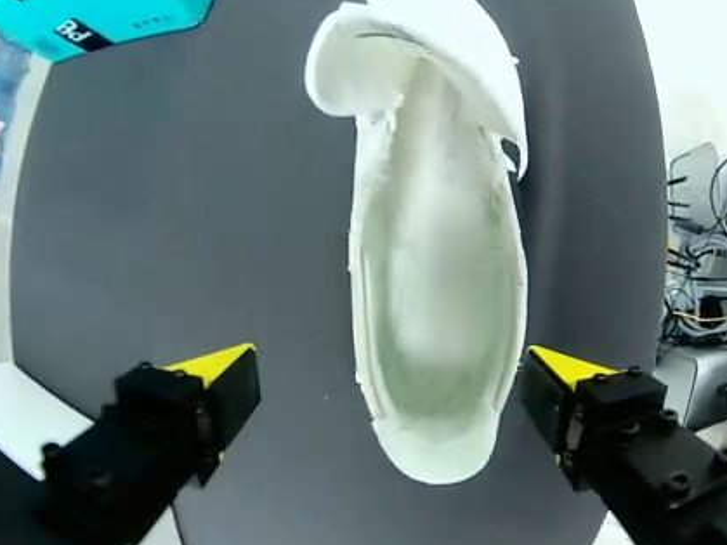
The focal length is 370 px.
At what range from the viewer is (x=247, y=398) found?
10.7cm

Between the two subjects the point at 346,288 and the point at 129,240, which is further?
the point at 129,240

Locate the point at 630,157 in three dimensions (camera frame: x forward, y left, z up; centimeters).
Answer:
(21.2, -20.2, 8.1)

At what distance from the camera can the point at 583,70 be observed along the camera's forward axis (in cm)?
21.3

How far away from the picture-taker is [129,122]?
0.272 metres

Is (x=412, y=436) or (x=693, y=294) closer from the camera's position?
(x=412, y=436)

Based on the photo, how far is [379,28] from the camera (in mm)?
81

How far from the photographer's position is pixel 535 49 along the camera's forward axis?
0.218 meters

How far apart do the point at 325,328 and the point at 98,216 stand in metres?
0.245

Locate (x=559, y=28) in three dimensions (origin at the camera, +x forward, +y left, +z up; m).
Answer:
(0.214, -0.158, 0.193)

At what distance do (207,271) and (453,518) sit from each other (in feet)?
0.892

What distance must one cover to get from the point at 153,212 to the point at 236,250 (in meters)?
0.090

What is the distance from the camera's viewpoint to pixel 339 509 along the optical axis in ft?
0.826

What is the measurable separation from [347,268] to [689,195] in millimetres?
924

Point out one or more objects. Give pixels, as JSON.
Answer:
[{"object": "shoe", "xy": [436, 287]}]

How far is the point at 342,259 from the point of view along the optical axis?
0.244 metres

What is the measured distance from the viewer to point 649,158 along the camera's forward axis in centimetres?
20.9

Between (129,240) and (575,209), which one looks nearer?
(575,209)
